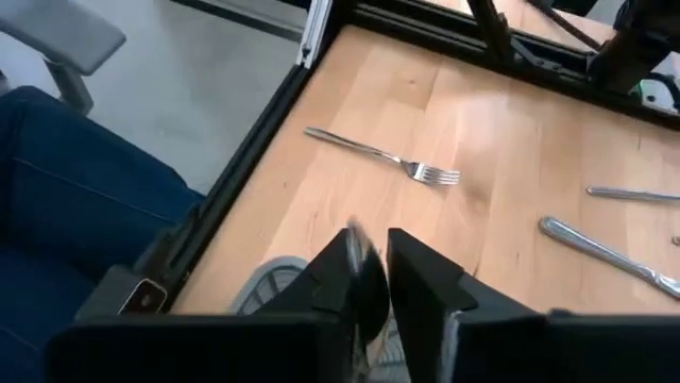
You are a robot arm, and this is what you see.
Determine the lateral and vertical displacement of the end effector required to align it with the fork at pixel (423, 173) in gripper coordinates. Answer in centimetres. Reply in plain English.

In the tool frame, pointing the fingers straight at the fork at pixel (423, 173) calls for a shift of 7.8 centimetres right and 5.6 centimetres down.

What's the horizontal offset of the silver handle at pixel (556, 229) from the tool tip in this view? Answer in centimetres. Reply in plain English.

Measured left/right from the fingertips, the silver handle at pixel (556, 229) sits 20.7 centimetres right.

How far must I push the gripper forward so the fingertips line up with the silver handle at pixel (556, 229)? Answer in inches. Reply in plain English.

Looking down the gripper's axis, the fingertips are behind the silver handle at pixel (556, 229) by 8.4 inches.

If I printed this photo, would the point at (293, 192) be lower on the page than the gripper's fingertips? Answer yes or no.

No.

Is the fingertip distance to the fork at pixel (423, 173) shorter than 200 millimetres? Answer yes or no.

no

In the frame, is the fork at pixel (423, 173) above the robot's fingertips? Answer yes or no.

Yes.

